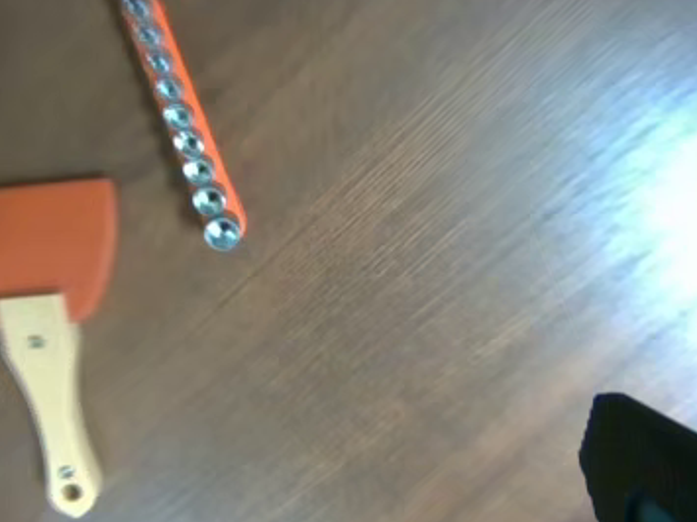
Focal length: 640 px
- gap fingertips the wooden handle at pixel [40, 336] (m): 0.252
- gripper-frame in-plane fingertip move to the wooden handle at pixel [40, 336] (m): left by 0.117 and down by 0.127
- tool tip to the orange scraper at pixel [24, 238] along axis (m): 0.201
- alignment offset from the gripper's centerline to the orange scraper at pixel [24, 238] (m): left by 0.123 and down by 0.081
